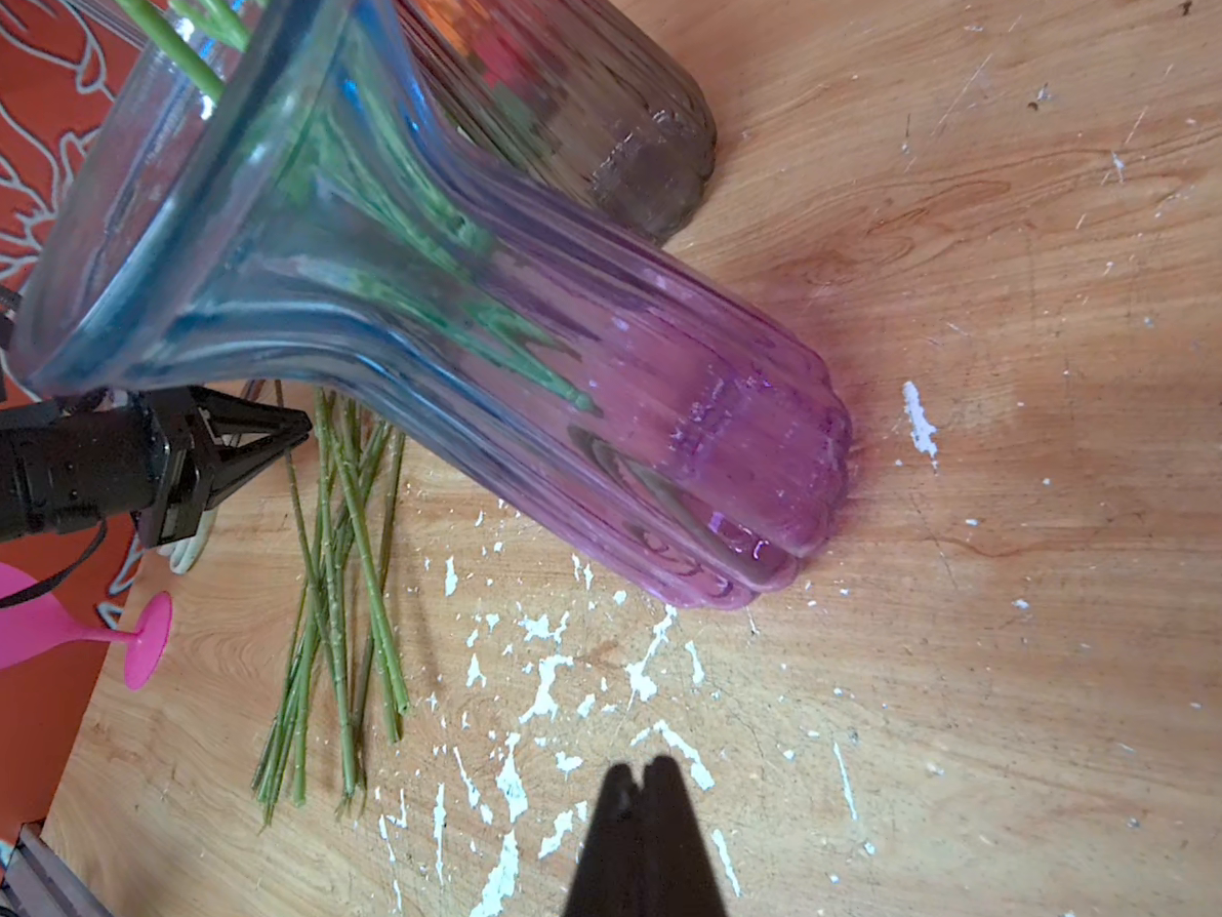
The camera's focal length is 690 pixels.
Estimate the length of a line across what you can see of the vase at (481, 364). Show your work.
True size ≈ 21.8 cm
Edge pixels: (124, 90), (773, 588)
Apparent size = √((773 - 124)² + (588 - 90)²) = 818 px
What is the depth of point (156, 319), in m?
0.101
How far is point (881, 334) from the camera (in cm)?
26.8
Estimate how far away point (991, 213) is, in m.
0.258
